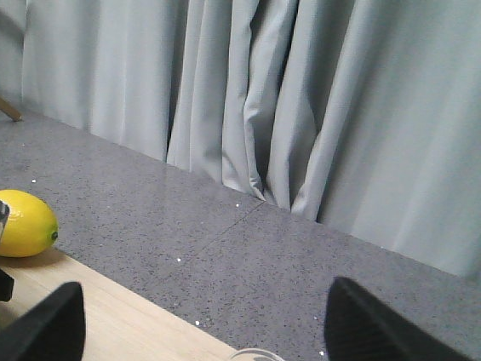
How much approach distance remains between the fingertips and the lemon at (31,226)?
~25.7 cm
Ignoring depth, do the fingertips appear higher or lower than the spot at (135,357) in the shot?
higher
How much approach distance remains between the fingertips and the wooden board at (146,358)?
~16.9 cm
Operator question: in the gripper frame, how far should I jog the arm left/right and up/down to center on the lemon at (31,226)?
16.3 cm to the left; 9.2 cm down
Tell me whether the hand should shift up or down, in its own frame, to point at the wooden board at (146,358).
down
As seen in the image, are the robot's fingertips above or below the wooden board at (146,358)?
above
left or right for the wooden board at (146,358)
left
